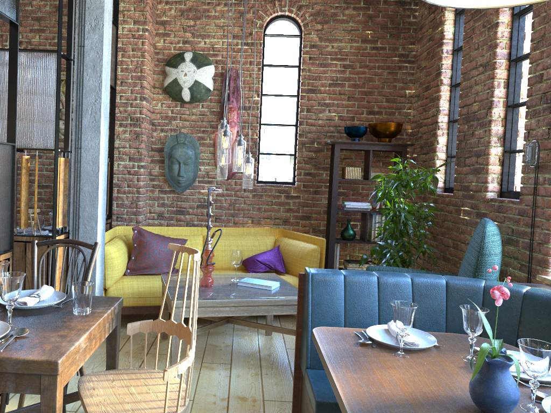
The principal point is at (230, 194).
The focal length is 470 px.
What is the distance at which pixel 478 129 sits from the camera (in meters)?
3.46

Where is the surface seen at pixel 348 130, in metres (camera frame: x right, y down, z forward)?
(1.13, -0.61, 4.57)

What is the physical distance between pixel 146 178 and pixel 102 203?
1256 mm

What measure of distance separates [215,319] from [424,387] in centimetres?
215

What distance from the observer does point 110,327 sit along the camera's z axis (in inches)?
78.9

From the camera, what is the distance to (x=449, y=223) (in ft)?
12.7

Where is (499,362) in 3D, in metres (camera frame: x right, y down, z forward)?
(0.74, 0.46, 1.30)

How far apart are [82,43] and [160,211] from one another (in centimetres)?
204

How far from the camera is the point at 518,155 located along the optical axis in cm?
316

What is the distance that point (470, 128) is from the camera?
357 cm

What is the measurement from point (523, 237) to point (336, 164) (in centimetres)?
197

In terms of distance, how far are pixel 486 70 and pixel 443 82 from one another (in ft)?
2.75

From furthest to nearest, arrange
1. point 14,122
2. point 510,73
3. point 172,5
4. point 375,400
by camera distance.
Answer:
point 172,5
point 510,73
point 14,122
point 375,400

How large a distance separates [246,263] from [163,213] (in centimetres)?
109

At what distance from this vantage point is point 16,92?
2.63 meters

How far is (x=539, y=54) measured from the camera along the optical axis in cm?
274

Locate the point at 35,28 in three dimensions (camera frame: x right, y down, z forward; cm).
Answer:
(-204, -174, 497)

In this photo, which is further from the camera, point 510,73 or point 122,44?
point 122,44

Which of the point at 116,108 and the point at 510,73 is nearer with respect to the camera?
the point at 510,73

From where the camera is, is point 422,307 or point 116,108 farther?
point 116,108

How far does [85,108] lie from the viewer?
3.46 meters

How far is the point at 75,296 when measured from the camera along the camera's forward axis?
186 centimetres

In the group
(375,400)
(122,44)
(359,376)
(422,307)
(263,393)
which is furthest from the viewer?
(122,44)
